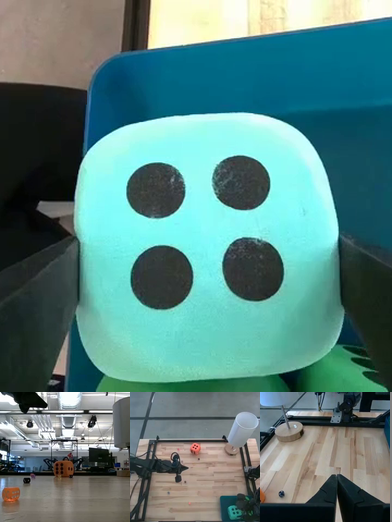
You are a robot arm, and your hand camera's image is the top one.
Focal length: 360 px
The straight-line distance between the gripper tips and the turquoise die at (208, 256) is 1 cm.
